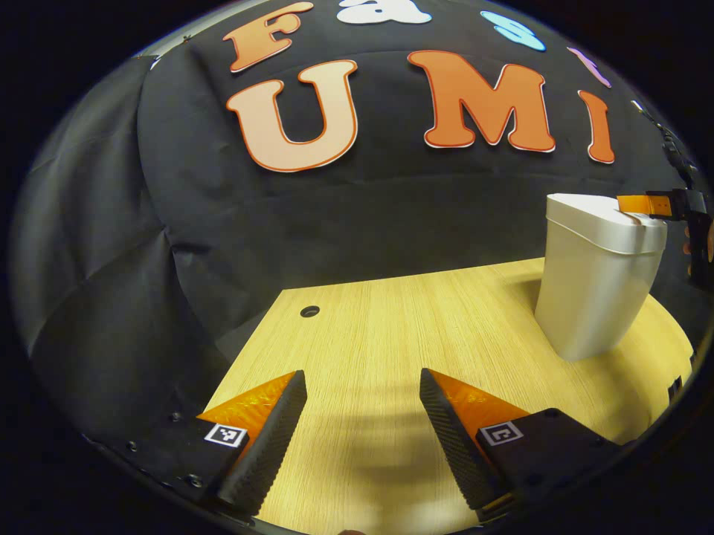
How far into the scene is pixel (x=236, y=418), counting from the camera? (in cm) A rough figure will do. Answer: roughly 8 centimeters
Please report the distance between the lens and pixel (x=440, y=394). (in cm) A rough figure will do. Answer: roughly 10 centimeters
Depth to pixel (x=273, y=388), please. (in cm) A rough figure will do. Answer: roughly 11 centimeters
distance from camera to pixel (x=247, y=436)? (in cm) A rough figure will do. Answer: roughly 6 centimeters
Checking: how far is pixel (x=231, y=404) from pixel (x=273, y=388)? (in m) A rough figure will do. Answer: roughly 0.03 meters
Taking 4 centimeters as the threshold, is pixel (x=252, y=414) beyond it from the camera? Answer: yes
